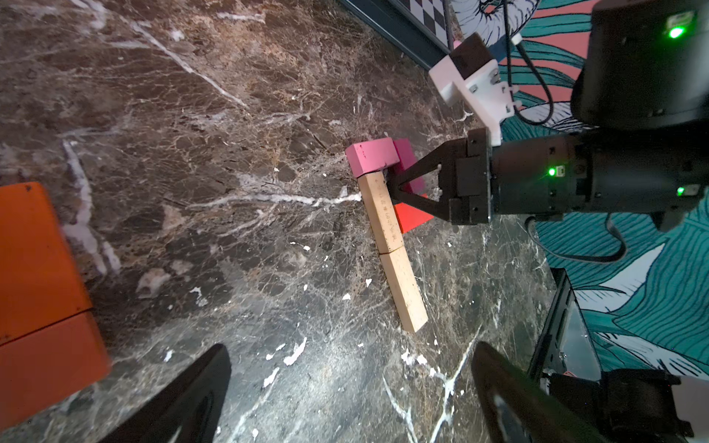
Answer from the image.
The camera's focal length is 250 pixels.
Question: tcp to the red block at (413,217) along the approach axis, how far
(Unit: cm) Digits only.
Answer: 17.8

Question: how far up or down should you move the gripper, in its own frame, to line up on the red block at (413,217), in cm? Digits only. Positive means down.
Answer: +3.7

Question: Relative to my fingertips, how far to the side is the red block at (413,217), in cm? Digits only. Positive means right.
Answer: +7.1

